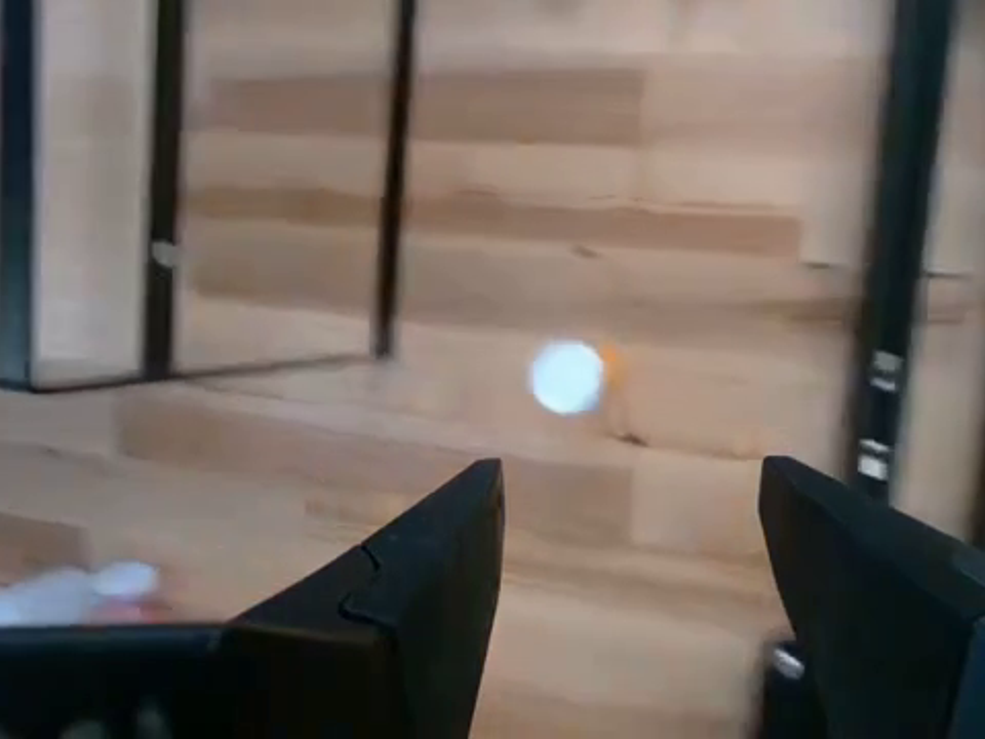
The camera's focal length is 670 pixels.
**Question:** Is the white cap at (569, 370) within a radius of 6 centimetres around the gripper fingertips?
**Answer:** no

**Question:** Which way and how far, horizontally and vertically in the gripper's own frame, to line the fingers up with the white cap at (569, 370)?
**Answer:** left by 1.5 centimetres, then down by 3.6 centimetres

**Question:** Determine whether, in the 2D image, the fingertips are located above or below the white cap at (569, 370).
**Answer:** below

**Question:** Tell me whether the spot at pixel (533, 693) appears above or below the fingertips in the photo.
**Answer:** below

